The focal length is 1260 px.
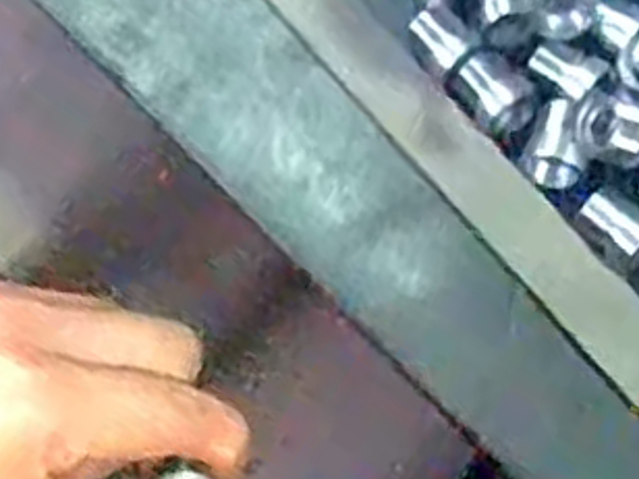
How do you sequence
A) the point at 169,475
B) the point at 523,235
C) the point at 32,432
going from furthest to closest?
the point at 523,235
the point at 169,475
the point at 32,432

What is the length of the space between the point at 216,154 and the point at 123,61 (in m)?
0.047

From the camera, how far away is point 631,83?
391 millimetres

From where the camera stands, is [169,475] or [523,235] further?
[523,235]

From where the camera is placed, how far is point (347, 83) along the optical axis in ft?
1.368

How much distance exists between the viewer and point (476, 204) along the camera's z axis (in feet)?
1.303

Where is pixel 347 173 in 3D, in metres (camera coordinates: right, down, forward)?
(0.009, -0.021, 0.409)

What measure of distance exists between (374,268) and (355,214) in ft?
0.063

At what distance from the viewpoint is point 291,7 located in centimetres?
42.8

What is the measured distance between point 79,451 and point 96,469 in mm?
11

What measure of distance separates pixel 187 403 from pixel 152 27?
7.06 inches

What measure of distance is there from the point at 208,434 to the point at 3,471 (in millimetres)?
51

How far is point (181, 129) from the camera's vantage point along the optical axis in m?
0.421

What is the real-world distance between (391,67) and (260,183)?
57 millimetres

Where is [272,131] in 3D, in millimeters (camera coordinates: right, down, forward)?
(-15, -35, 416)

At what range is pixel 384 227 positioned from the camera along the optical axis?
1.317 feet

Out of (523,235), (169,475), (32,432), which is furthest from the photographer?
(523,235)

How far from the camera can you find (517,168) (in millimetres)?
393

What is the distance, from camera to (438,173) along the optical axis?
403mm

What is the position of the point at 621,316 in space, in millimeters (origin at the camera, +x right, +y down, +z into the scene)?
(91, 23, 375)

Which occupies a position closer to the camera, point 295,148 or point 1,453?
point 1,453

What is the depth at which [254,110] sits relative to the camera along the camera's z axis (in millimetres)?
419

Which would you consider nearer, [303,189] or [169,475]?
[169,475]
